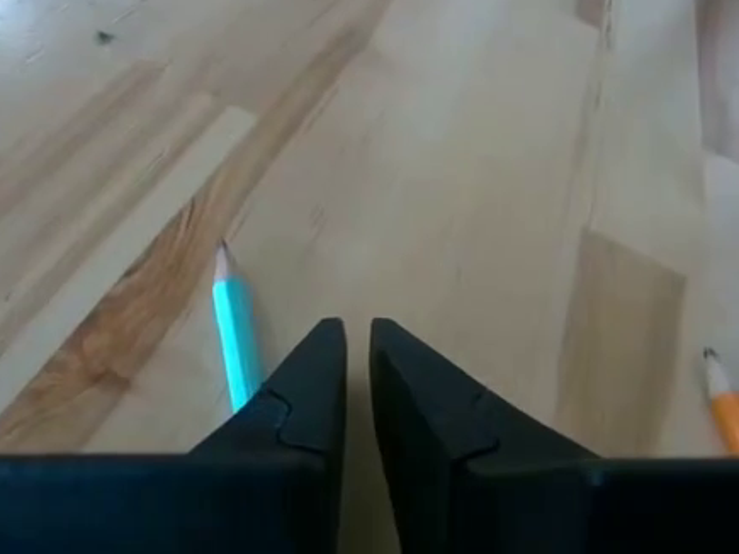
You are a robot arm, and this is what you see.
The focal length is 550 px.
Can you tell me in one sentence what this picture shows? A dark two-fingered gripper is held over a wooden surface with a light-blue pencil on the left and part of an orange one at the right edge.
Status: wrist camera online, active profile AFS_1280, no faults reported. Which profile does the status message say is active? AFS_1280
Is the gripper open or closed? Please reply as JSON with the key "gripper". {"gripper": "closed"}
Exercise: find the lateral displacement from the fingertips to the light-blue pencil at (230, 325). 0.026 metres left
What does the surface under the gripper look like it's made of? Wood
